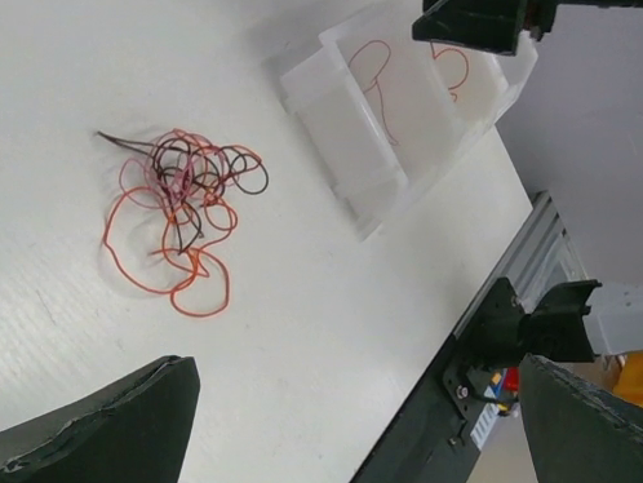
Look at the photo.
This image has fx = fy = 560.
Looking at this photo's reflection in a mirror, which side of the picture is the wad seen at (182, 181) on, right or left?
right

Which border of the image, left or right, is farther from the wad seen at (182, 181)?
right

